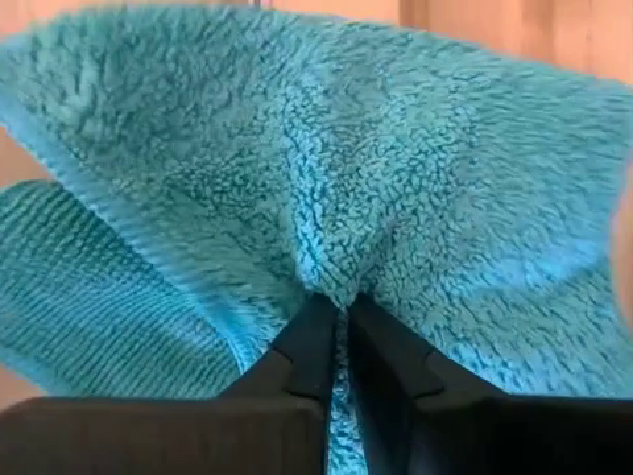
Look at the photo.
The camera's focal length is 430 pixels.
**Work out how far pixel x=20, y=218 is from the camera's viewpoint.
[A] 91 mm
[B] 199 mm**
A

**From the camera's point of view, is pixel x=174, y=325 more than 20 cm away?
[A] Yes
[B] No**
B

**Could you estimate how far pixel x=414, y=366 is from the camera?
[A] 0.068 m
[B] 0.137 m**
A

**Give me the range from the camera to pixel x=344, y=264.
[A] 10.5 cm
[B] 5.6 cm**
A

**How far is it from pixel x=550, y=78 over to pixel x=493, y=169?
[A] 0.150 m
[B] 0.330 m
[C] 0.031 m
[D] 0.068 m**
C

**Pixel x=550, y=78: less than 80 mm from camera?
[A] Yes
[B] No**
B

